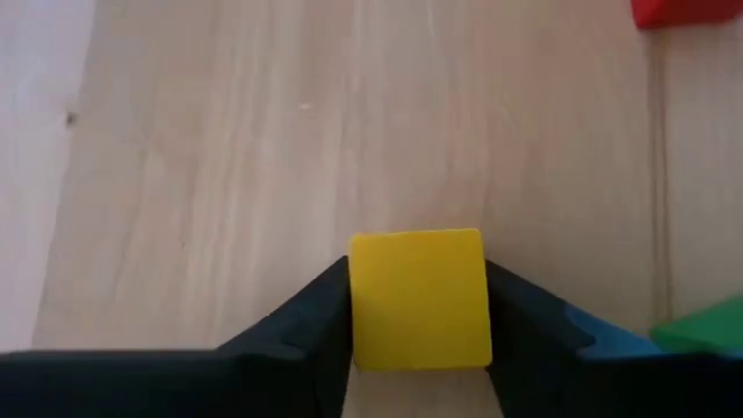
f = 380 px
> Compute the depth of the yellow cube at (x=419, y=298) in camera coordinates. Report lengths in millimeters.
82 millimeters, roughly.
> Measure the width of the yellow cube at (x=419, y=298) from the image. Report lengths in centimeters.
It measures about 3.0 centimeters.
